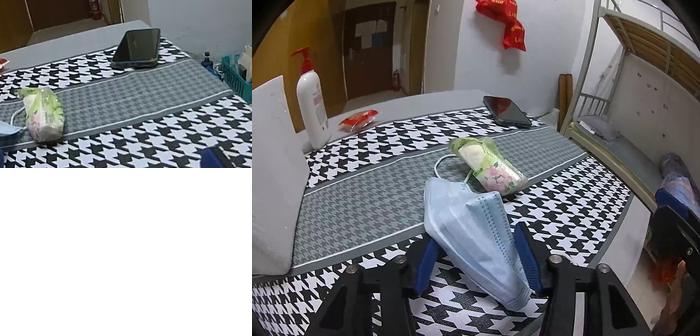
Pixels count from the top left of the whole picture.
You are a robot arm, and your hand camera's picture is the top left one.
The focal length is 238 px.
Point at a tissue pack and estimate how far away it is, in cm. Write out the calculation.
Position in the image: (43, 114)
Opposite edges: (25, 118), (63, 109)
Apparent size = sqrt((63 - 25)**2 + (118 - 109)**2) = 39 px
Real size ~ 4.6 cm
Distance = focal length * real size / apparent size = 238 * 4.6 / 39 = 28.1 cm
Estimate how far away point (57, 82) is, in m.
0.39
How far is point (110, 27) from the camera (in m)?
0.60
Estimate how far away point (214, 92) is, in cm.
28.0
